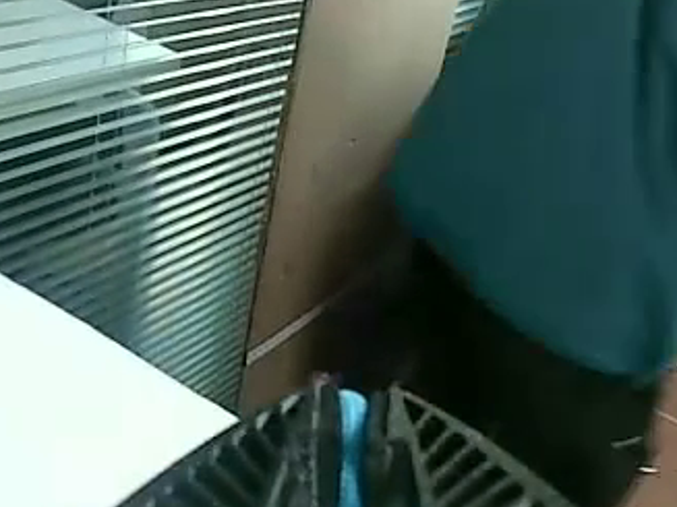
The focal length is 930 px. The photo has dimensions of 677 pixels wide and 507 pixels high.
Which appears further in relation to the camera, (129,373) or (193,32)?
(193,32)

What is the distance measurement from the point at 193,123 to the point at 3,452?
2.074 ft

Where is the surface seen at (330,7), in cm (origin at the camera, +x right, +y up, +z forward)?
(-1.0, 31.6, 120.4)

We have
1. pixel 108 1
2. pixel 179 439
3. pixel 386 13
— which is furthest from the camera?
pixel 386 13

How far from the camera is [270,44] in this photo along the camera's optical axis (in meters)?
1.178

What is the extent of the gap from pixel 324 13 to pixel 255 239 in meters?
0.331

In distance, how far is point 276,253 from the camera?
134.6 centimetres

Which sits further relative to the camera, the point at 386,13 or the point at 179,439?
the point at 386,13

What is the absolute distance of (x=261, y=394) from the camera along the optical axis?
1499mm

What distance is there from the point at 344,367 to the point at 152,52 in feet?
2.778

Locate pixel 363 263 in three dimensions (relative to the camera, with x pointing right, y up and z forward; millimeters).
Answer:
(43, -18, 1623)

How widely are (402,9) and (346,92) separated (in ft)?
0.520

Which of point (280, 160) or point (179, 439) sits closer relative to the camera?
point (179, 439)

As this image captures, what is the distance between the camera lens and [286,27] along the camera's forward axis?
3.897 ft

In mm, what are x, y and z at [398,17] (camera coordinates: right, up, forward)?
(88, 345, 1368)

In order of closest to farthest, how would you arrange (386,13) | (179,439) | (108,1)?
(179,439) < (108,1) < (386,13)

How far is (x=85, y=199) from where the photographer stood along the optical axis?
3.501 feet

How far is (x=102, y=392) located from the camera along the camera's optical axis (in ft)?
2.083

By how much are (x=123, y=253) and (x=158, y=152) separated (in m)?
0.134

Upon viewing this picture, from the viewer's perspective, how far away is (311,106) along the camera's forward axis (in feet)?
4.142

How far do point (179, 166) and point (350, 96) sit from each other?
0.304m

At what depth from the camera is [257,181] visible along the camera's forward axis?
4.203 ft

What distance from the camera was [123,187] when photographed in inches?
43.50
